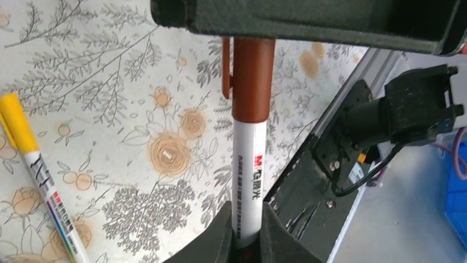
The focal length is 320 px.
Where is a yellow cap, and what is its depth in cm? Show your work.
Position in the image: (8, 108)
Edge pixels: (3, 96), (26, 153)
Span in the image = sqrt((26 - 3)^2 + (153 - 96)^2) = 61 px
True span: about 4.1 cm
Distance = focal length * true span / span in the image = 320 * 4.1 / 61 = 21.5 cm
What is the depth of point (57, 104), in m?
0.239
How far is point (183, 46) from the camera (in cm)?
32.0
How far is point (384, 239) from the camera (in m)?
0.503
